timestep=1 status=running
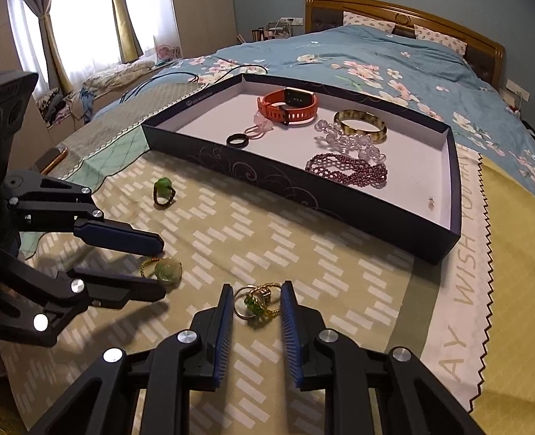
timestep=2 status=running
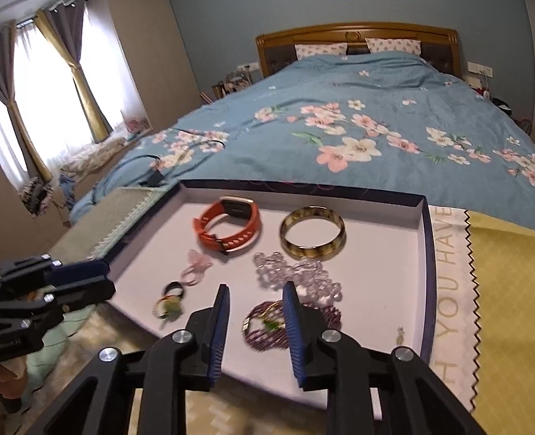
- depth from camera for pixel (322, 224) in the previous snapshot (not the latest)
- 16 cm
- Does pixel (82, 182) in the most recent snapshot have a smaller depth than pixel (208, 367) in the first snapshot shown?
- No
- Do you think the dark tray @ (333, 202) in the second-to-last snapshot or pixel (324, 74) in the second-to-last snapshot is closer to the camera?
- The dark tray @ (333, 202) in the second-to-last snapshot
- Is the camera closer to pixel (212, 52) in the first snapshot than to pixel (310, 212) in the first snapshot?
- No
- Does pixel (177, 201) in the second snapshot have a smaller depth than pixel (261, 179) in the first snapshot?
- No
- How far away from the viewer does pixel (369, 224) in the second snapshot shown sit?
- 22 cm
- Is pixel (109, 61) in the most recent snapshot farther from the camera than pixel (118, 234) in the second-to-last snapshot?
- Yes
